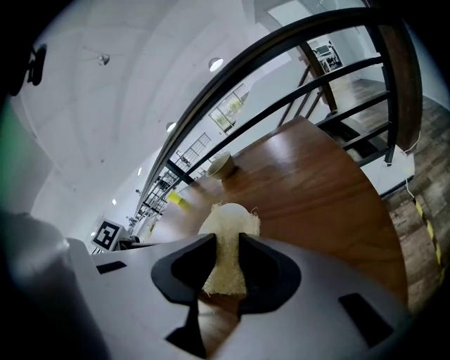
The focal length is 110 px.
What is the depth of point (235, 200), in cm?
25.6
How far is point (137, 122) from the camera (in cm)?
308.7
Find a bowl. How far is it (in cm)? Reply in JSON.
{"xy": [221, 169], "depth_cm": 32.3}
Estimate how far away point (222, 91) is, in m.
0.345
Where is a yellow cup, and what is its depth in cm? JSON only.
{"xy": [172, 197], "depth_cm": 58.6}
